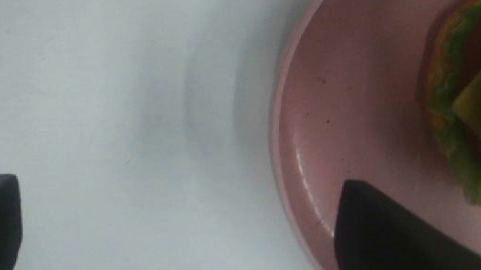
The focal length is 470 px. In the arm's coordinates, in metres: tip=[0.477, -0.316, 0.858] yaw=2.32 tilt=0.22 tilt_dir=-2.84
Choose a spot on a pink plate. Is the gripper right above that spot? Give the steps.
Pink plate: pixel (350, 117)
Where the gripper would land: (156, 116)
Error right in the picture ≈ 0.094 m
Error up in the picture ≈ 0.001 m
Picture right, in the arm's axes = (cos(yaw), sin(yaw)) = (cos(2.32), sin(2.32)) = (-0.681, 0.732)
Picture up, in the arm's axes = (-sin(yaw), cos(yaw)) = (-0.732, -0.681)
Move = error right × picture right + error up × picture up = 0.094 × (-0.681, 0.732) + 0.001 × (-0.732, -0.681) = (-0.065, 0.068) m
New position = tip + move = (0.477, -0.316) + (-0.065, 0.068) = (0.412, -0.248) m
Distance to move = √((-0.065)² + 0.068²) = 0.094 m
Lined up (within 0.02 m)? 0.094 ≥ 0.02, so no
